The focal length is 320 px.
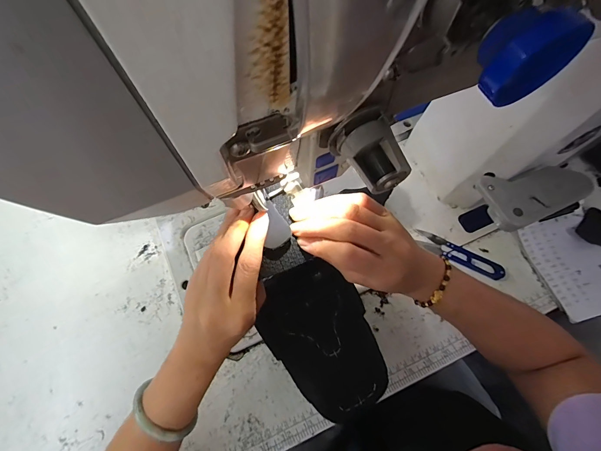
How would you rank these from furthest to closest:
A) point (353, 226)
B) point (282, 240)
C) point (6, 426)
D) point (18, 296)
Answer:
point (18, 296) > point (6, 426) > point (282, 240) > point (353, 226)

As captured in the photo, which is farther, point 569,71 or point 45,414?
point 45,414

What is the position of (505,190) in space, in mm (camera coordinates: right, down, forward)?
(225, -38, 354)

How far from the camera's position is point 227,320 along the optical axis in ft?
0.76

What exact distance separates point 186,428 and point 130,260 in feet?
0.83

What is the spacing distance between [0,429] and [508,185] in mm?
637

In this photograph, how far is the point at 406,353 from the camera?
1.250 ft

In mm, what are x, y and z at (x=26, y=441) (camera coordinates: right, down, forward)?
(-306, 241, 359)

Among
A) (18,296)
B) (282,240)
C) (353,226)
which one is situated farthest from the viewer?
(18,296)

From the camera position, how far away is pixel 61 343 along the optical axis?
40.9cm

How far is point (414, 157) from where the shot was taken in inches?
18.54

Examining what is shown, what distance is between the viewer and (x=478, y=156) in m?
0.37

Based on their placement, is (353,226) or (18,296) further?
(18,296)

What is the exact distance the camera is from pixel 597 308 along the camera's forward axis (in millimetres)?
377

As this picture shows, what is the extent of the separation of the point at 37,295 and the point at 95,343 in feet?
0.39

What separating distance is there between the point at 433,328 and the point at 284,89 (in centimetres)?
36.7

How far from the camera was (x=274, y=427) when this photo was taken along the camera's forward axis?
14.01 inches

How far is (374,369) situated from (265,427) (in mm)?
146

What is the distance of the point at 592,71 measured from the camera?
0.25 metres

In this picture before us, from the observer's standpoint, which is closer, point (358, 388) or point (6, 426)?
point (358, 388)

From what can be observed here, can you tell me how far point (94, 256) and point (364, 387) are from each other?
1.332ft

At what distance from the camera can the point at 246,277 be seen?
233 mm

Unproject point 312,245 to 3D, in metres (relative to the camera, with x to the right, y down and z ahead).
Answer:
(0.008, 0.015, 0.237)
